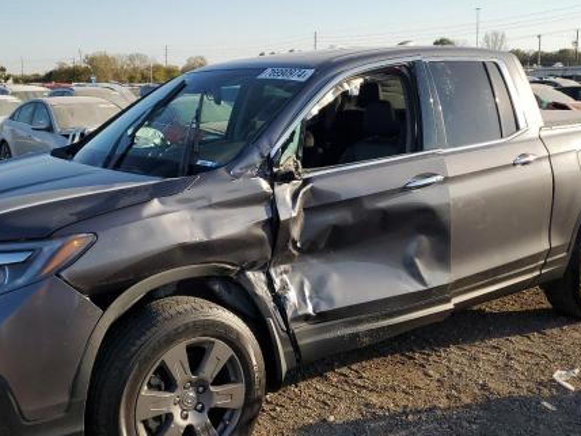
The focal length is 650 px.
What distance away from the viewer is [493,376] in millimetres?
3999

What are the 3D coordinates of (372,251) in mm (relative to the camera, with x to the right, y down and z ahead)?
(422, 174, 3409)

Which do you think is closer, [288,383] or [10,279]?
[10,279]

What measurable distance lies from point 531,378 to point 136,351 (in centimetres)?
250

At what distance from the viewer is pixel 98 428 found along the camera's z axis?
2.62 m

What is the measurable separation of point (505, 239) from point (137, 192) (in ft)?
7.59

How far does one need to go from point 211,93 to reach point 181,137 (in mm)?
457

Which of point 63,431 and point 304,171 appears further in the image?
point 304,171

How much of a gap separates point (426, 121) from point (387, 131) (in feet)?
0.80

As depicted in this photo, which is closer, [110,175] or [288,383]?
[110,175]

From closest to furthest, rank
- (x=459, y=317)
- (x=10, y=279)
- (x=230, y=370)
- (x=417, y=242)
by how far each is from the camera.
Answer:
1. (x=10, y=279)
2. (x=230, y=370)
3. (x=417, y=242)
4. (x=459, y=317)

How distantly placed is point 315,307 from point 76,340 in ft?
3.84

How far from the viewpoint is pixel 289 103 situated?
330 cm

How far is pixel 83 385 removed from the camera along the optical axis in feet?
8.37

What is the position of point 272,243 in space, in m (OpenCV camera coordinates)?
(-0.09, 0.12, 3.06)

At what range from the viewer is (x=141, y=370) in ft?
8.68

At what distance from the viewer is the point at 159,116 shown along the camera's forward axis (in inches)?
152

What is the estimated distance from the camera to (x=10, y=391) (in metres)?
2.41

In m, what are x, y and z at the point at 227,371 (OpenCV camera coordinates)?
(-0.29, 0.70, 2.98)

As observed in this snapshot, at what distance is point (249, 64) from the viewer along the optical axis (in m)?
3.97

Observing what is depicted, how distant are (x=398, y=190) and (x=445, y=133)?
23.4 inches

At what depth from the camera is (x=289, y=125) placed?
10.6ft

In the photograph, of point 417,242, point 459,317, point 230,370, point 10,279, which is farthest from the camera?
point 459,317
